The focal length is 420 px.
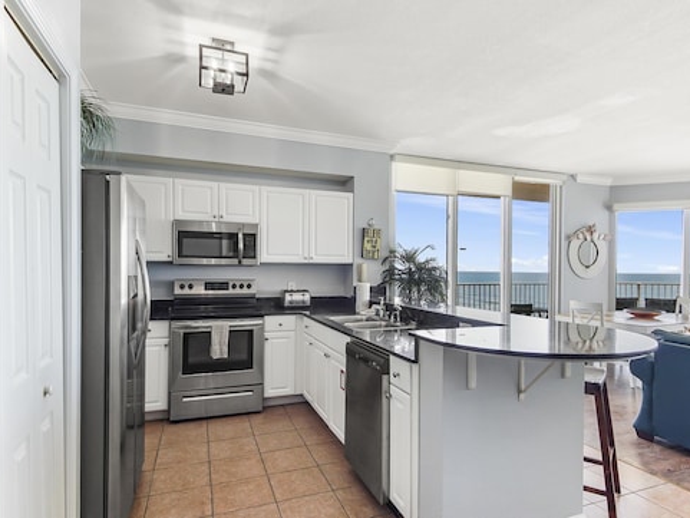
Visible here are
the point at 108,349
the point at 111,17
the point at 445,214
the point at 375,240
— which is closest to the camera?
the point at 108,349

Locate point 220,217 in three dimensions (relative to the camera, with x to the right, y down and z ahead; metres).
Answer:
(-1.16, -0.39, 4.02)

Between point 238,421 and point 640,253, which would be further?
point 640,253

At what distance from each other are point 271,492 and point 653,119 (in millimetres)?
4297

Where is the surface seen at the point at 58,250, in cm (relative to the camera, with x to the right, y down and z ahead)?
(-106, -3, 162)

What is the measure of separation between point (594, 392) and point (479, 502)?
2.75 feet

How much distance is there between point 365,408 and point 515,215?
170 inches

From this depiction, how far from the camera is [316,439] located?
3.30 m

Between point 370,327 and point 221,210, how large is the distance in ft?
5.88

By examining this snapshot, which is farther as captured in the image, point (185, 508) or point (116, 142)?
point (116, 142)

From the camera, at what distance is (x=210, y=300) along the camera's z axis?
423 cm

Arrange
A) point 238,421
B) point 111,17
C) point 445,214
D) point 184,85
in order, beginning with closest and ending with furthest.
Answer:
point 111,17
point 184,85
point 238,421
point 445,214

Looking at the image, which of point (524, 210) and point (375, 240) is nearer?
point (375, 240)

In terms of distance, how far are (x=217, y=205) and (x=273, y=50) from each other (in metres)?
1.77

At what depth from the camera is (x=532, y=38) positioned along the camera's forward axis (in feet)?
7.79

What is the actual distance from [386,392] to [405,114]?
2.45 meters

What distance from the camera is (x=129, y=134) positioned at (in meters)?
3.70

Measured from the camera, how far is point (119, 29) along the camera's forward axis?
2.40 metres

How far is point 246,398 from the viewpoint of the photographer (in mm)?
3849

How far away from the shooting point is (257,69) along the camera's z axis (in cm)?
286

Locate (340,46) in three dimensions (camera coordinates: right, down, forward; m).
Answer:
(-0.02, -1.27, 2.54)

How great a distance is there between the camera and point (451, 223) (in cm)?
527

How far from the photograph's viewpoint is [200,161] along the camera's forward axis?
12.9 feet
